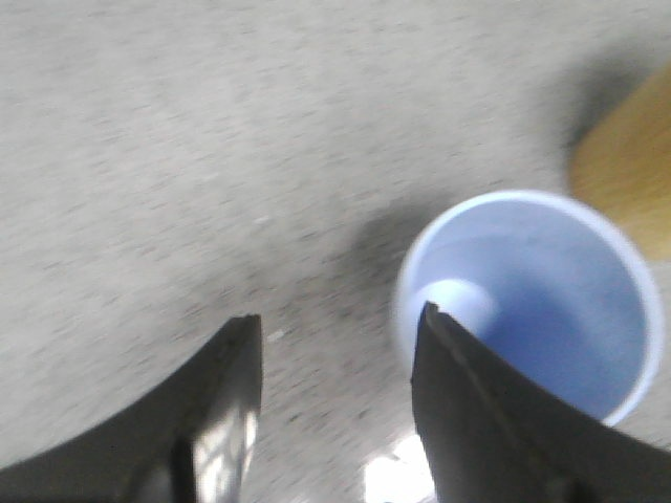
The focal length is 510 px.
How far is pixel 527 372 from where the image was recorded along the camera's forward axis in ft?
0.692

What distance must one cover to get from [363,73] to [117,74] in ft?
0.450

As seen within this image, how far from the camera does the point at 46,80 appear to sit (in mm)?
287

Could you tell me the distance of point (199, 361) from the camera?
92 millimetres

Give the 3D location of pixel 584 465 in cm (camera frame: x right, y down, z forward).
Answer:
(3.0, 2.8, 6.2)

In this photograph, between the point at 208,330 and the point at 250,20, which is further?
the point at 250,20

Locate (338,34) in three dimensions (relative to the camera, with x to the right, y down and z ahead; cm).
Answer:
(0.1, -11.2, 29.7)

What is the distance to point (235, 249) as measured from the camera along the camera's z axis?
0.266m

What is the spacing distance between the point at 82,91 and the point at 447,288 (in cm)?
22.4

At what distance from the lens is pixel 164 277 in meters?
0.262

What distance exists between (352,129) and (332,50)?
5.0 cm

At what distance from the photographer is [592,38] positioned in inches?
11.78

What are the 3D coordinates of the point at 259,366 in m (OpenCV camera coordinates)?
(-0.017, 0.031, 0.114)

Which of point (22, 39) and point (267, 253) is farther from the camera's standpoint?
point (22, 39)

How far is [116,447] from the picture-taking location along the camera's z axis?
6.7 cm

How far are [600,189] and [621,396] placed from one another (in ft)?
0.400

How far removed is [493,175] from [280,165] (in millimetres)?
115

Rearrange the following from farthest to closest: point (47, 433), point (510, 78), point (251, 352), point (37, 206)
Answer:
point (510, 78)
point (37, 206)
point (47, 433)
point (251, 352)

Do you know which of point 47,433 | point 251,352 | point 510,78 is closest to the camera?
point 251,352

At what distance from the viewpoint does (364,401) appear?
0.249 metres

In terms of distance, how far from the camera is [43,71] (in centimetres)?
28.9

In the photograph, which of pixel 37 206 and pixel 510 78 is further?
pixel 510 78

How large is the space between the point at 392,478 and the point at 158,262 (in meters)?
0.155
